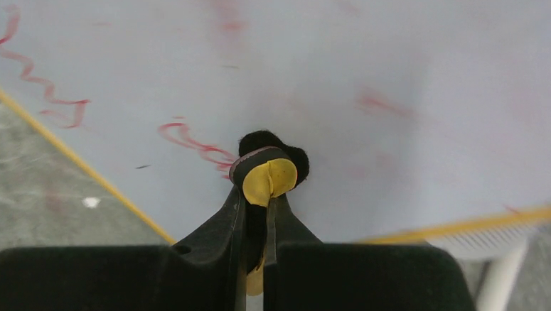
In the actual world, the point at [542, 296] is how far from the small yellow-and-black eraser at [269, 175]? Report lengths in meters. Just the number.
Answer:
0.490
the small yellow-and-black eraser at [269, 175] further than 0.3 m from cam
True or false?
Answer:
false
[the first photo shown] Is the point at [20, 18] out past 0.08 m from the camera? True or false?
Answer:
true
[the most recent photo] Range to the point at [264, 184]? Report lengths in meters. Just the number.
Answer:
0.123
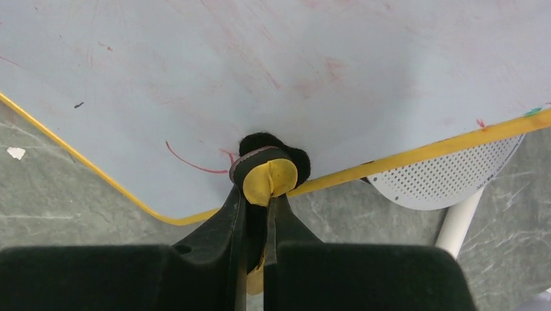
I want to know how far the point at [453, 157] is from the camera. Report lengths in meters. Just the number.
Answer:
0.257
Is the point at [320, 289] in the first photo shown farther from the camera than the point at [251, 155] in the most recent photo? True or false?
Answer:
false
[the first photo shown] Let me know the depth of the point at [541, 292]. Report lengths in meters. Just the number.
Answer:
0.405
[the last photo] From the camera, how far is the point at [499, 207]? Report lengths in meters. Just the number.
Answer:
0.408
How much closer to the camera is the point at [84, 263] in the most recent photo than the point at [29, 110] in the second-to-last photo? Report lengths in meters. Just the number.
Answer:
0.172
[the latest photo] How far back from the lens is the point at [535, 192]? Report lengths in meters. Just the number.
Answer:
0.426
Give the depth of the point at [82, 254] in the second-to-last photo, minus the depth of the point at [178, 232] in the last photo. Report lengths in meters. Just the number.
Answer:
-0.227
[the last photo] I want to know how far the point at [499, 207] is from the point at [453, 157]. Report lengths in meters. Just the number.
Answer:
0.223
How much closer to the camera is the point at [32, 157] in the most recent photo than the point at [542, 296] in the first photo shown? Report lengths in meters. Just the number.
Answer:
0.197
